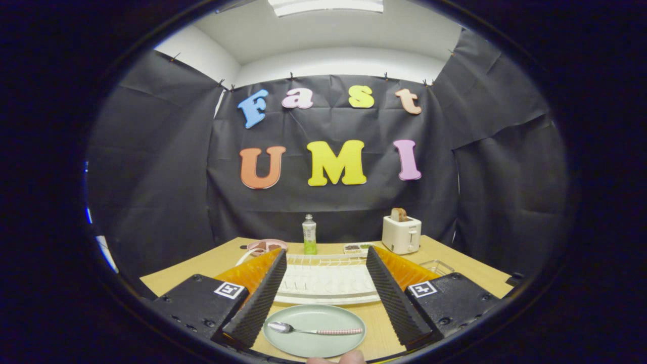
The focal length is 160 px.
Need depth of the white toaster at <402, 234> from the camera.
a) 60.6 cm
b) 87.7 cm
a
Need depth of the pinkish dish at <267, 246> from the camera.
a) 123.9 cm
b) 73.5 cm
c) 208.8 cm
b
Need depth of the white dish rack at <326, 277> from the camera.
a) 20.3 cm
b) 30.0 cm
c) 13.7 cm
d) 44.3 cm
d
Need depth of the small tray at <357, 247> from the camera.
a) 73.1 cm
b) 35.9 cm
a
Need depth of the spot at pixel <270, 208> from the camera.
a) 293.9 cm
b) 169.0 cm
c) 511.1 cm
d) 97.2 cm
d
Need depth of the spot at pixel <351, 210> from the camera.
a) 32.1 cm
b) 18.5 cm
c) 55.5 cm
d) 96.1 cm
d
